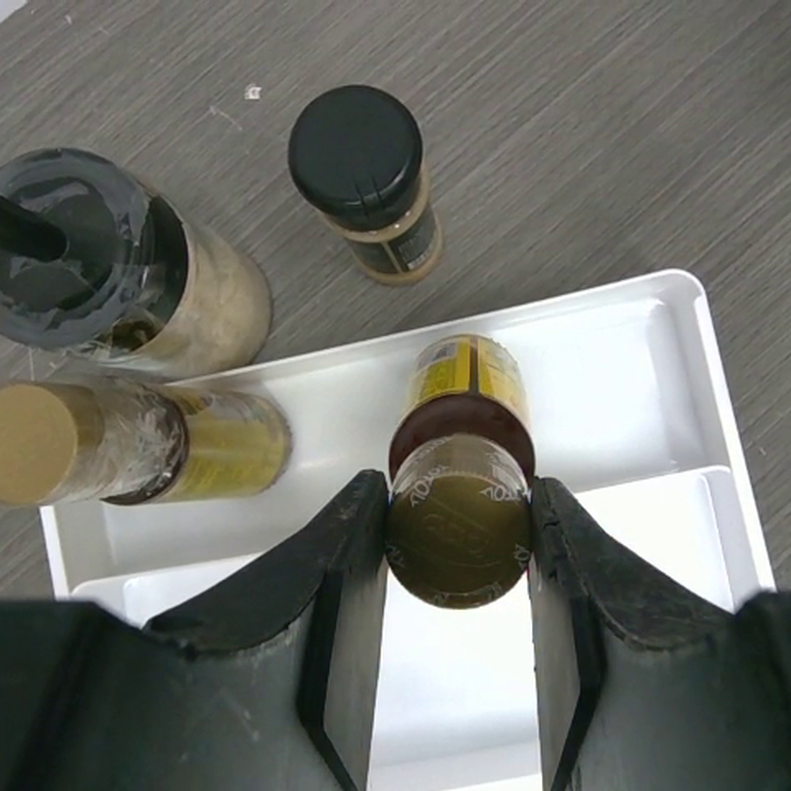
Prompt: Tell me how wide the smooth black cap at [356, 139] is.
Response: 4.0 cm.

Prompt: Depth of the matte gold cap at [37, 421] from the viewer?
Response: 16.2 cm.

Prompt: distance camera the smooth black cap at [356, 139]
Response: 21.4 cm.

